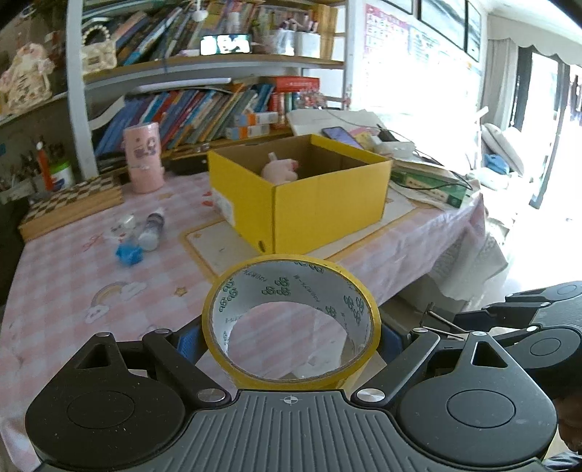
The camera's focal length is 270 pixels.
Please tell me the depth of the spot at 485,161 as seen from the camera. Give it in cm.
221.2 cm.
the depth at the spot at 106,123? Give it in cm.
59.5 cm.
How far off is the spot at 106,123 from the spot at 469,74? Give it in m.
3.324 m.
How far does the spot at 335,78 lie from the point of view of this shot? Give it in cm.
105.8 cm.
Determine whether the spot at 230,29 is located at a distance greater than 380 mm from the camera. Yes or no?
Yes.
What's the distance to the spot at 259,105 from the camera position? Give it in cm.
87.3 cm.
